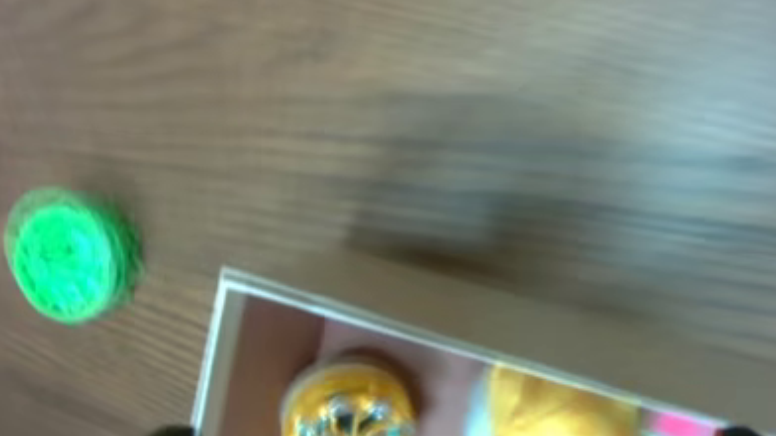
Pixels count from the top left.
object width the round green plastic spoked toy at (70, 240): 2.1 inches
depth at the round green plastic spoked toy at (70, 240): 10.9 inches
